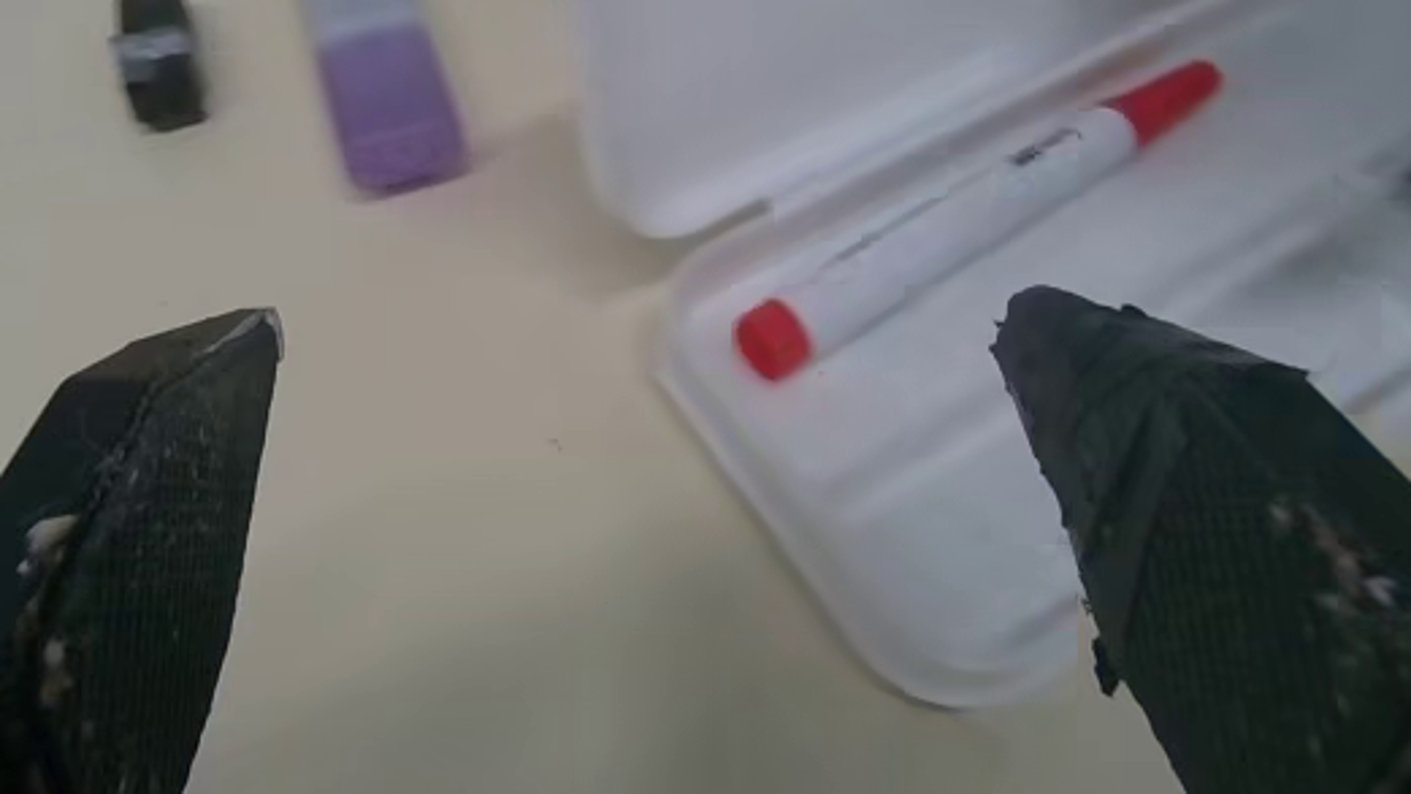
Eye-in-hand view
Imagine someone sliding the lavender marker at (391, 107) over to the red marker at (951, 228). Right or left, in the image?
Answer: Right
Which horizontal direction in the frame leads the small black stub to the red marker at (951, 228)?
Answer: Right
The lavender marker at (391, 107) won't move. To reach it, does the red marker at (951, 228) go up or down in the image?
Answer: Up
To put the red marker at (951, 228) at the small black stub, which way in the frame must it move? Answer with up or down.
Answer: Up
